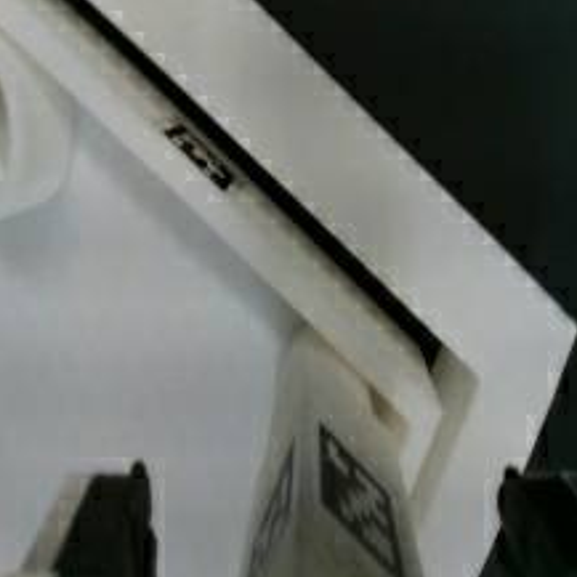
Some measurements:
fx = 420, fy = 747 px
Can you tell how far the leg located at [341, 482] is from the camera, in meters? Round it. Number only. 0.09
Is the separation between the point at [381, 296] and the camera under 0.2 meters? Yes
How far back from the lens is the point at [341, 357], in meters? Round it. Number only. 0.13
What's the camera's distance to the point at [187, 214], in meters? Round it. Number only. 0.14
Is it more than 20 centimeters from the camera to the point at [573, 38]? No
